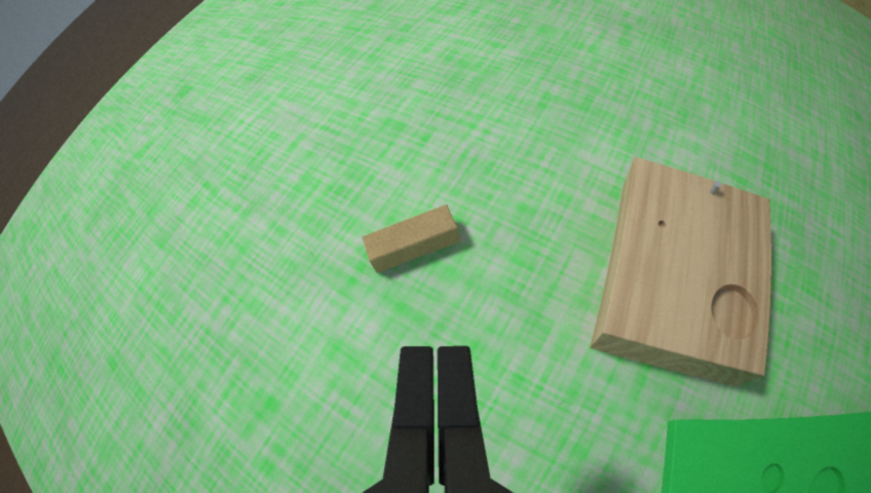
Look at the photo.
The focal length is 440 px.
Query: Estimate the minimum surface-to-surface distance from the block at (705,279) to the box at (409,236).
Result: around 9.8 cm
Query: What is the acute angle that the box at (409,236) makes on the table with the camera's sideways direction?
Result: around 20°
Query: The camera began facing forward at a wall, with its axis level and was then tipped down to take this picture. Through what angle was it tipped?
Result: around 62°
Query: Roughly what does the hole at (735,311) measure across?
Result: around 3.3 cm
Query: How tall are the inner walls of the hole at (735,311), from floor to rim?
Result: around 0.8 cm
